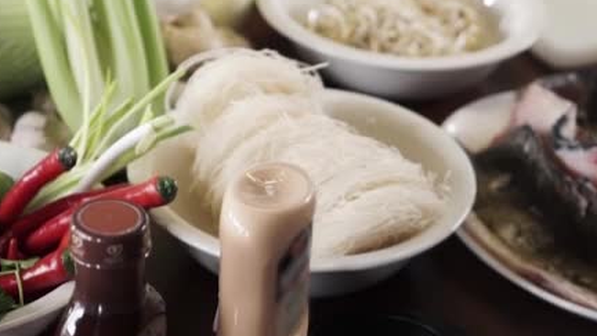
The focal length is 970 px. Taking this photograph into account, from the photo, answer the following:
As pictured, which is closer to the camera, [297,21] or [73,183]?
[73,183]

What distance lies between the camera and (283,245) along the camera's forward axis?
0.60 m

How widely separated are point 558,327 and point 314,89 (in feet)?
1.04

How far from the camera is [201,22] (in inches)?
44.0

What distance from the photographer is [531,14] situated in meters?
1.21

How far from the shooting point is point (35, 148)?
92 cm

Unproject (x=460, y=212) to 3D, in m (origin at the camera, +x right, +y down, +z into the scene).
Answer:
(0.14, 0.04, 0.83)

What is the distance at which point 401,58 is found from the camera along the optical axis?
1.08 m

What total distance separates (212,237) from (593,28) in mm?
740

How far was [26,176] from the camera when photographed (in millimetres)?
773

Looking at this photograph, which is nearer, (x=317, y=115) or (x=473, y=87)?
(x=317, y=115)

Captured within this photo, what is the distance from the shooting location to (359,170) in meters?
0.83

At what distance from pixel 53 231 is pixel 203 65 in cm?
26

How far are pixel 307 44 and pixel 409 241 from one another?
0.38m

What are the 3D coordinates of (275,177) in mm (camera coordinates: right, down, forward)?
(-15, 6, 624)

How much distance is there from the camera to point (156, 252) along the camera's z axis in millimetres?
880

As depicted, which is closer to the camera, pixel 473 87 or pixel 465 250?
pixel 465 250

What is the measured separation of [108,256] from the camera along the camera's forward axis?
572 mm

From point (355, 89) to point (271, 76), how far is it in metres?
0.22

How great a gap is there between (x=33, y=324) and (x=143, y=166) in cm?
20

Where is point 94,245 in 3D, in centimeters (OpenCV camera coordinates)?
(-12, 4, 57)
